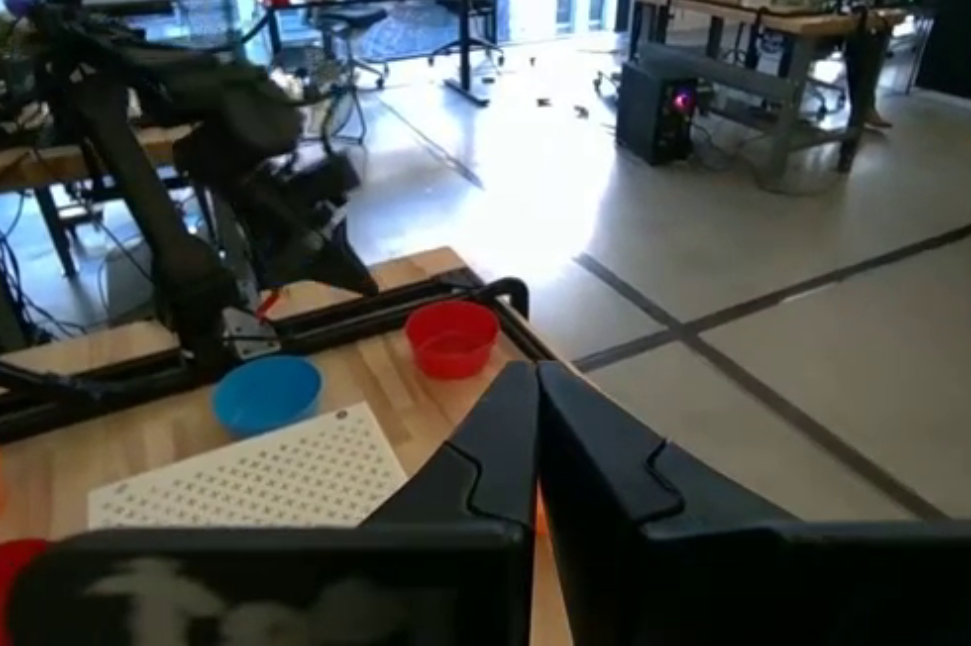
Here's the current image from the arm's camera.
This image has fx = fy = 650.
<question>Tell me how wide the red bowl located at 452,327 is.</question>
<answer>Approx. 4.6 inches.</answer>
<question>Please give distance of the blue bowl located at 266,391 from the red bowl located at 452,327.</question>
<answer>Approx. 9.6 inches.</answer>
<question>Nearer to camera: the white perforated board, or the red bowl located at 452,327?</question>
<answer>The white perforated board.</answer>
